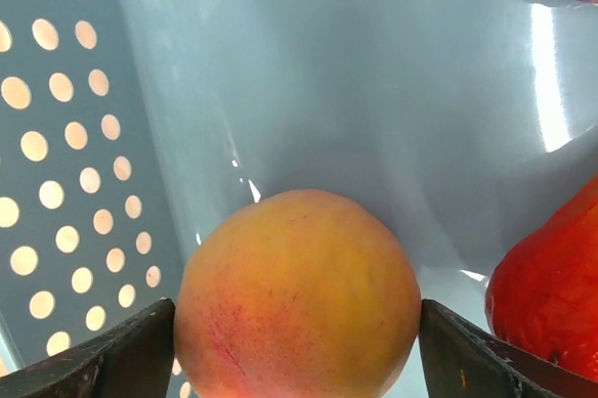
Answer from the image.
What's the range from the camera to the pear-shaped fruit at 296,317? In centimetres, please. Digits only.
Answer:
11.4
